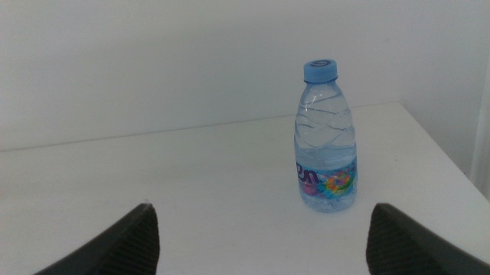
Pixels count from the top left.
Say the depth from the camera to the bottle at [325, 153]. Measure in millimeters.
The depth is 338 millimeters.
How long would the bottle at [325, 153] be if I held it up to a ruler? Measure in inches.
Best guess, 6.3 inches.
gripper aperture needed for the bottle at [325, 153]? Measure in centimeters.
5.9 centimeters wide.
